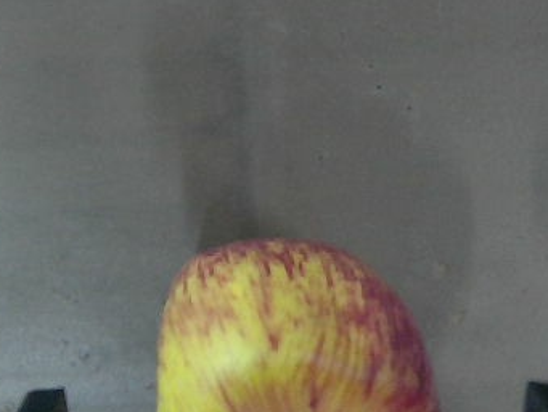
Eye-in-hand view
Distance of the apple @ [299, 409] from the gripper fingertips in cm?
2.8cm
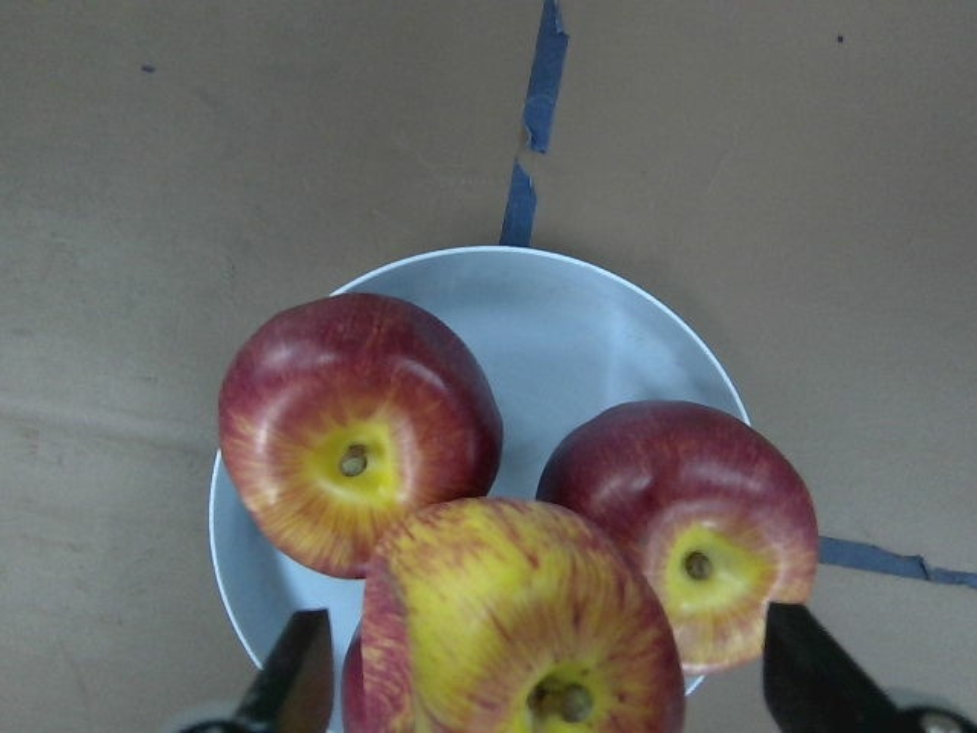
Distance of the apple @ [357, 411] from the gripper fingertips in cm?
6.7cm
